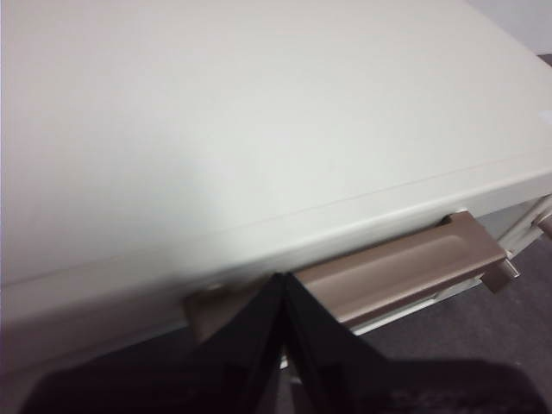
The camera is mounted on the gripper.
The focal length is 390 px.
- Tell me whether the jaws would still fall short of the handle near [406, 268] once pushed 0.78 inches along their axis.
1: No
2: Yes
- 2
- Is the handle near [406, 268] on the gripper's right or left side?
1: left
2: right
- 2
